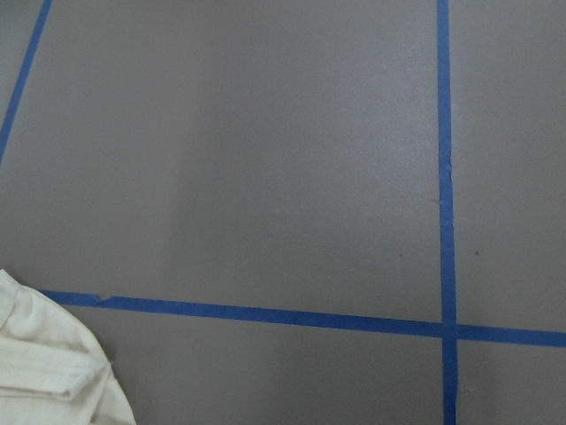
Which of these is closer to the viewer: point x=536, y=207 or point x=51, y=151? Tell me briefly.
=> Point x=536, y=207, by the look of it.
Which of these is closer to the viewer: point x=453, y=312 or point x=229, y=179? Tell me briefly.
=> Point x=453, y=312, by the look of it.
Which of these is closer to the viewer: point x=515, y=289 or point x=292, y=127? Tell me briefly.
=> Point x=515, y=289, by the look of it.
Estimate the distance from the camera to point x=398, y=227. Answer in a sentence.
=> Point x=398, y=227 sits about 31.3 cm away.
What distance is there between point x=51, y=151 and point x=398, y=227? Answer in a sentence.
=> The distance is about 31.3 cm.
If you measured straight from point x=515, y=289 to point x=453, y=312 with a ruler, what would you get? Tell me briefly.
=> Straight line: 4.7 cm.
